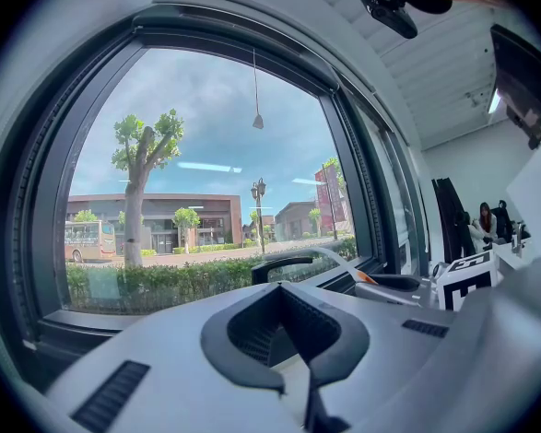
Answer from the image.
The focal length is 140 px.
what is distance of the point at (361, 253) to the camera
Give it in cm. Reply in plain English.
The point at (361, 253) has a depth from the camera of 41.9 centimeters.
How much larger is the depth of the point at (375, 188) than that of the point at (158, 177)? Give it in cm. Reply in plain English.
With the point at (158, 177) set to zero depth, the point at (375, 188) sits at 16.9 centimeters.
How far from the camera would you say the point at (241, 310) is? Give it in cm. Reply in plain English.
The z-distance from the camera to the point at (241, 310) is 5.5 centimeters.
Depth estimate for the point at (251, 172), please. Give it in cm. Reply in plain English.
The range from the camera to the point at (251, 172) is 32.1 centimeters.
Find the distance between the point at (255, 185) and the camera. Give it in cm. Reply in plain English.
The photo places the point at (255, 185) at a depth of 32.0 centimeters.
How distant is the point at (375, 188) from the point at (251, 172)? Give it in cm. Reply in plain English.
distance from the point at (251, 172) to the point at (375, 188) is roughly 41.3 centimeters
What is the direct line distance between the point at (241, 310) and the point at (158, 177)? Give it in cm. Reply in plain English.
Between the point at (241, 310) and the point at (158, 177), the distance is 29.8 centimeters.
